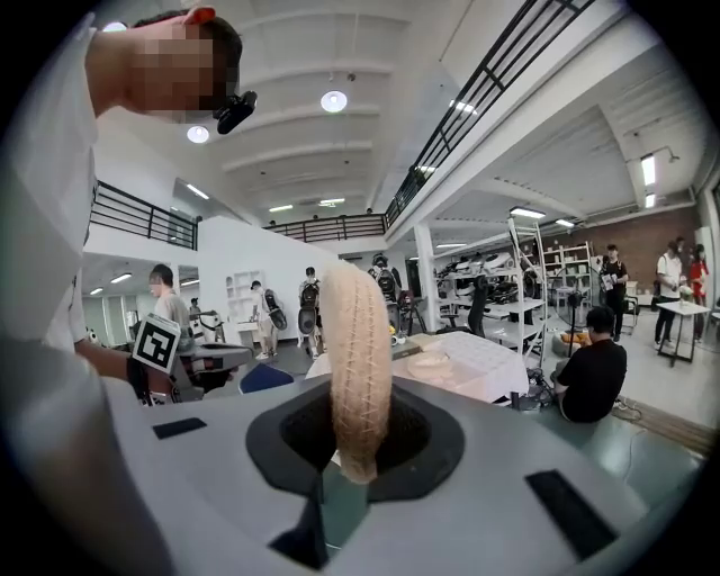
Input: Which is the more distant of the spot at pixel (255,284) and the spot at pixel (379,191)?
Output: The spot at pixel (379,191)
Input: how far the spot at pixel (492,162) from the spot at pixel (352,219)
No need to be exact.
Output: 4.6 metres
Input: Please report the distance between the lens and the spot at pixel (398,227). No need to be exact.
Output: 4.3 metres
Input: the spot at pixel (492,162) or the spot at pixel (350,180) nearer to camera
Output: The spot at pixel (492,162)
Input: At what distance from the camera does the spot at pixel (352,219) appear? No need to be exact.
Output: 5.4 metres
